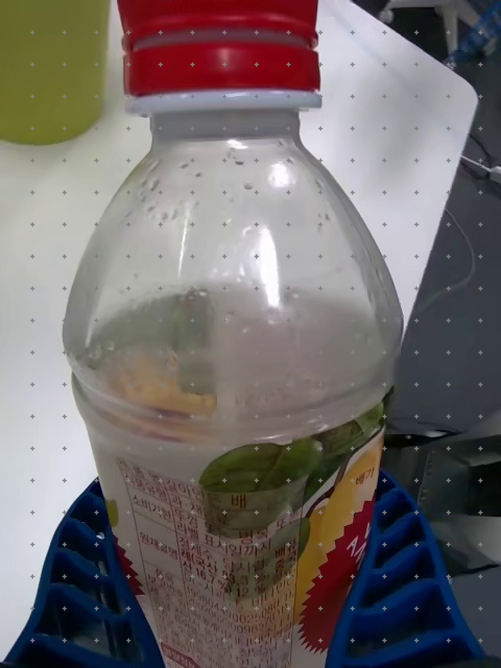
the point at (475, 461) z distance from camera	478 millimeters
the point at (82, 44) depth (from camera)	349 millimeters
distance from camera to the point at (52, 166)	422 millimeters
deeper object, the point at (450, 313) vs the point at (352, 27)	the point at (450, 313)
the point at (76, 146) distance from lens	437 millimeters
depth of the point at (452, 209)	1881 millimeters
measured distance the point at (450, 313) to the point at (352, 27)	1285 millimeters
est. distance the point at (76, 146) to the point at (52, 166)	36 millimeters
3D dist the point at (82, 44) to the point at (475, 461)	585 millimeters
